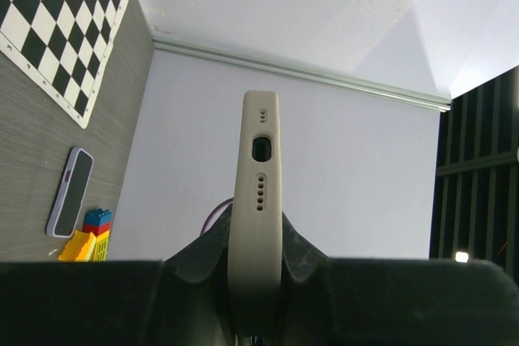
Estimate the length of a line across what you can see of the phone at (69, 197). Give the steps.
Real size ≈ 15.2 cm
Edges: (58, 236), (84, 150)
Apparent size = √((84 − 58)² + (236 − 150)²) = 90 px
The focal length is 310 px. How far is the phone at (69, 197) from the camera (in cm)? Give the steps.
Depth = focal length × real size ÷ apparent size = 310 × 15.2 ÷ 90 = 52.4 cm
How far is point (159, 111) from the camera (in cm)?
89.7
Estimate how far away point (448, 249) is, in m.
2.48
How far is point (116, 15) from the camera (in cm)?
59.8
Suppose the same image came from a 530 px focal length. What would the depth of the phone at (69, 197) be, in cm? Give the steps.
Depth = focal length × real size ÷ apparent size = 530 × 15.2 ÷ 90 = 89.5 cm
